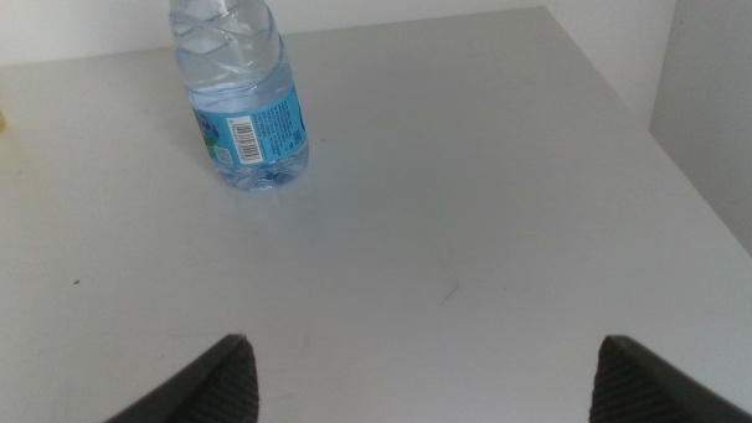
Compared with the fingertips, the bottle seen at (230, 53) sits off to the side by 10.4 centimetres to the left.
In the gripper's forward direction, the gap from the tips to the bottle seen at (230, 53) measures 23.9 centimetres.
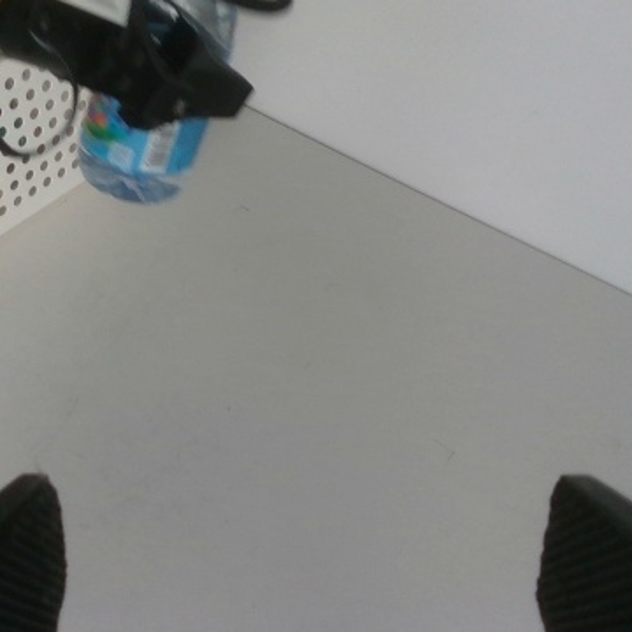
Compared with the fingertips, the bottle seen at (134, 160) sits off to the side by 7.1 centimetres to the left.
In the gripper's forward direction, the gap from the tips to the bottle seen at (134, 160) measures 29.0 centimetres.
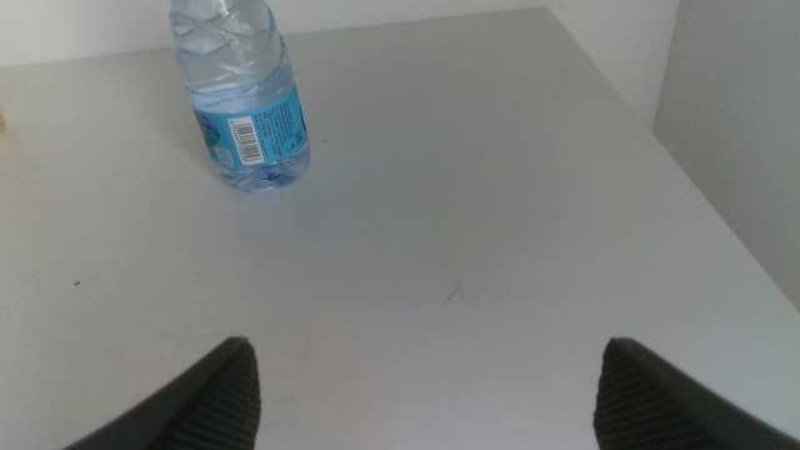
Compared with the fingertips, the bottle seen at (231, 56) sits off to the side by 10.4 centimetres to the left.
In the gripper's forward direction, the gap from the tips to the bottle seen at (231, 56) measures 23.9 centimetres.
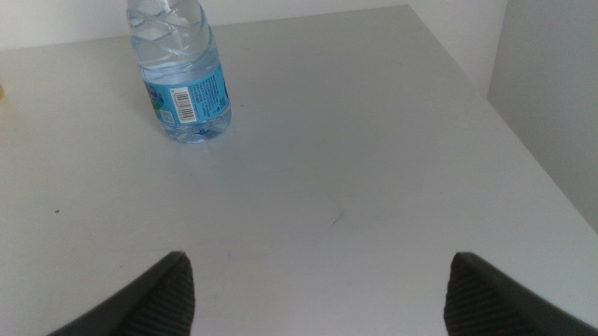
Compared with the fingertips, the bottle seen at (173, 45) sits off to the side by 10.4 centimetres to the left.
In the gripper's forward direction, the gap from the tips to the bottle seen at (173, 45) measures 24.0 centimetres.
